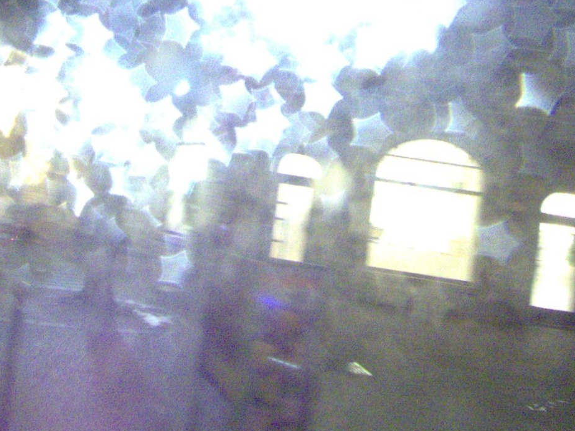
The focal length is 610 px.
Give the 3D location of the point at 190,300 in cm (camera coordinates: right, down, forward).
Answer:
(-149, 126, 927)

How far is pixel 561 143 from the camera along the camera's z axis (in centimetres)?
1344

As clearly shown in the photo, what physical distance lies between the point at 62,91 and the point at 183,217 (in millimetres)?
8780

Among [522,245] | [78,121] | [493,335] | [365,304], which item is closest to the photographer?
[493,335]

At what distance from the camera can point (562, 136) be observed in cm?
1346

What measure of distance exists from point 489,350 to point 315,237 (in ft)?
13.9

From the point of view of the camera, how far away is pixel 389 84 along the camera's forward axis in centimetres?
1300

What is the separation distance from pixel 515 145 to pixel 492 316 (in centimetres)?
338

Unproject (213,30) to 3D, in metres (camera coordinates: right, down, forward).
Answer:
(-0.36, -0.86, 2.89)

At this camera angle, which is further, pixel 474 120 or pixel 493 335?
pixel 474 120

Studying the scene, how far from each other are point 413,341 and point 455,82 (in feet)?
19.7

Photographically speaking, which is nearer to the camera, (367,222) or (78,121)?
(367,222)

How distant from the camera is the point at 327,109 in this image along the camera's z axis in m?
12.8

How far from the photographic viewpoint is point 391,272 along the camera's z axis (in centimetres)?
1327

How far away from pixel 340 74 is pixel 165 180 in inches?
192

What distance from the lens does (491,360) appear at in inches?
349

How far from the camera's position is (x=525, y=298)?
528 inches

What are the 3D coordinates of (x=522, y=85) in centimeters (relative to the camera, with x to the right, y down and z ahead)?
(466, -256, 1340)

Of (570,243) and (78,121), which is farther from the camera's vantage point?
(78,121)

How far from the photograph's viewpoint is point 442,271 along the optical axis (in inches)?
626

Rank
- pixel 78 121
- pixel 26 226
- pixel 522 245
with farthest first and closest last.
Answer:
1. pixel 78 121
2. pixel 522 245
3. pixel 26 226

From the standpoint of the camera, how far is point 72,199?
1761 centimetres

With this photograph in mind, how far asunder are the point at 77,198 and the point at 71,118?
317 centimetres
